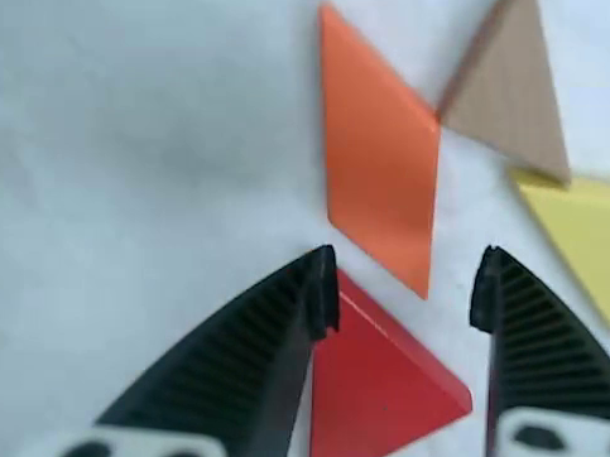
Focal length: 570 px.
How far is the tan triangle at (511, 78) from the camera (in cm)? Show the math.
Actual span ≈ 2.1 cm
Edge pixels: (448, 90), (550, 71)
Apparent span = sqrt((550 - 448)^2 + (90 - 71)^2) = 104 px
Depth = focal length * actual span / apparent span = 570 * 2.1 / 104 = 11.5 cm
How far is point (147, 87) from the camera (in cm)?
12.7
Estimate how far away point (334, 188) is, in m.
0.133
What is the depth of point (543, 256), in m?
0.144
